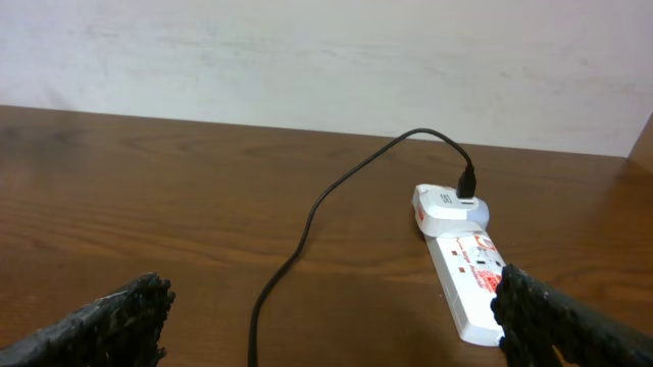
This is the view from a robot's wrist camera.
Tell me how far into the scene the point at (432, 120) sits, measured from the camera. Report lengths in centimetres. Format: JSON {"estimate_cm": 60.1}
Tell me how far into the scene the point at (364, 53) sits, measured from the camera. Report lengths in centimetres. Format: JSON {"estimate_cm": 54.6}
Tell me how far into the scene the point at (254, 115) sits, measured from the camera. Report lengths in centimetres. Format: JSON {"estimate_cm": 60.6}
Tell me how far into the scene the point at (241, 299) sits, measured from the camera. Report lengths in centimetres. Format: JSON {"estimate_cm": 28.8}
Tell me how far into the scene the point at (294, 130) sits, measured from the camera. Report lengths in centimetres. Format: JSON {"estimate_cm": 61.1}
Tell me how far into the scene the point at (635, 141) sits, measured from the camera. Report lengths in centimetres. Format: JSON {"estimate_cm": 60.8}
